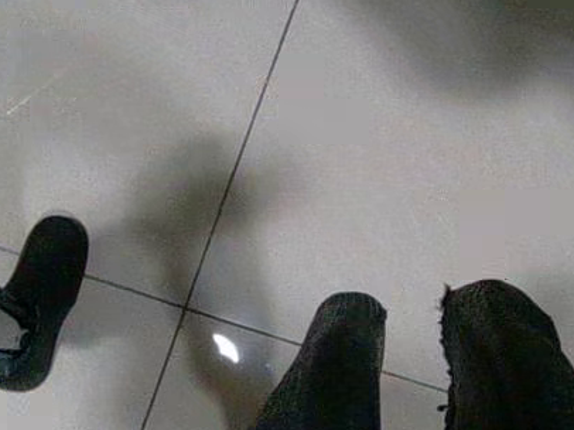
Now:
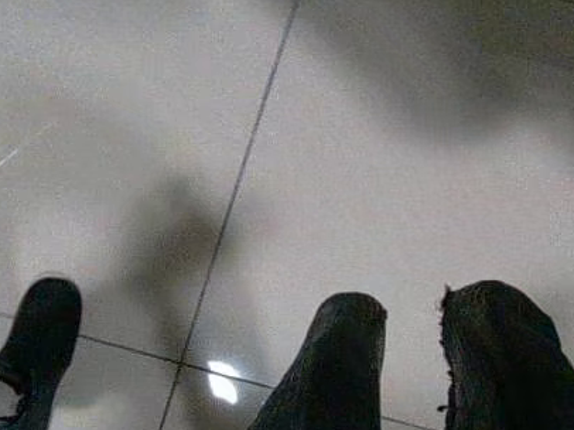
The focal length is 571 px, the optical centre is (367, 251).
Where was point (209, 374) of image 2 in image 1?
[214, 320]
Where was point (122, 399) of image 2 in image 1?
[125, 341]
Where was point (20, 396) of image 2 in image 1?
[24, 331]
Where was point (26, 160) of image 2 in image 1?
[36, 97]
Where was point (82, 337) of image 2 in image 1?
[88, 276]
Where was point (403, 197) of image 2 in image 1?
[416, 152]
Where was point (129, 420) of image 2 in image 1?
[131, 362]
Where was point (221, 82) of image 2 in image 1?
[235, 27]
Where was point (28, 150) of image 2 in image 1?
[39, 87]
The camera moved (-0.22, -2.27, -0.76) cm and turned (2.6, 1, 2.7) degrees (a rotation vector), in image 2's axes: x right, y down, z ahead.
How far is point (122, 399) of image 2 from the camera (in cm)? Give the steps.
Same point in image 1: (125, 341)
Lens distortion: small
With the camera's turn undone = (125, 341) rotated by (-2.6, -1, -2.7) degrees = (116, 380)
Parallax in y = 380 - 399 = -19 px
Pixels from centre = 380 - 251 = 129 px
Depth = (focal length * move down - pixels from centre * move ahead) / parallax = (571 * (-2.27) - 129 * (-0.76)) / (-19) = (-1296.17 - (-98.04)) / (-19) = -1198.13 / (-19) = 63.1 cm
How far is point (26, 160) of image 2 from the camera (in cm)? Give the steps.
Same point in image 1: (36, 97)
Lens distortion: small
With the camera's turn undone = (36, 97) rotated by (-2.6, -1, -2.7) degrees = (20, 139)
Parallax in y = 139 - 160 = -21 px
Pixels from centre = 139 - 251 = -112 px
Depth = (focal length * move down - pixels from centre * move ahead) / parallax = (571 * (-2.27) - (-112) * (-0.76)) / (-21) = (-1296.17 - 85.12) / (-21) = -1381.29 / (-21) = 65.8 cm
